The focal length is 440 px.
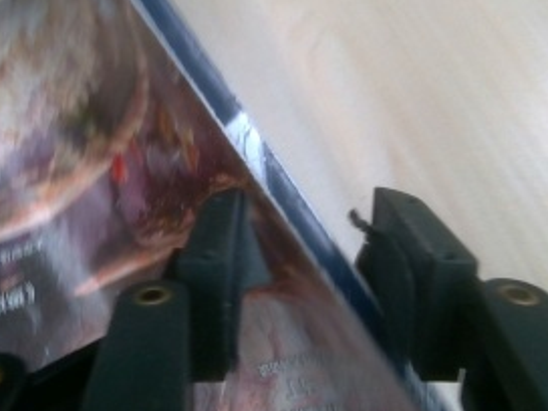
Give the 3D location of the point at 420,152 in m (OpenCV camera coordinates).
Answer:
(0.067, -0.025, 0.201)

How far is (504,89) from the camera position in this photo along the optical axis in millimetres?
220

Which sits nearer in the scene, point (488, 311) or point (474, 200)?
point (488, 311)

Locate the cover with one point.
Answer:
[285, 184]

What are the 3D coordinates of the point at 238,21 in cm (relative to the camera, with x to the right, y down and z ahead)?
(-1.8, -9.2, 21.5)

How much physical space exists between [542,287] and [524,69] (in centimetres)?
11.3

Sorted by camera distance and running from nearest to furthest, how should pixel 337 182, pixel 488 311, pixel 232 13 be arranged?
pixel 488 311 → pixel 337 182 → pixel 232 13

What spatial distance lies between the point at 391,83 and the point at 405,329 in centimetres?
15.7

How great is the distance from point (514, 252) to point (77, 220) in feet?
0.604

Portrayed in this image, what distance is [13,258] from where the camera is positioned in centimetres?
16.6

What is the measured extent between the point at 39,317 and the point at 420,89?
0.192 m

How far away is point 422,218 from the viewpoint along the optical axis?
8.6 cm

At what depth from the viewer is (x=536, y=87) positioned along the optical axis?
0.733ft

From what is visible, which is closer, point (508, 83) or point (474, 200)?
point (474, 200)

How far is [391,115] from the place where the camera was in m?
0.205

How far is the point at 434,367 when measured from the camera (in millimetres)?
76

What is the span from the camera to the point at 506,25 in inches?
9.20

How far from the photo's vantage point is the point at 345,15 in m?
0.223
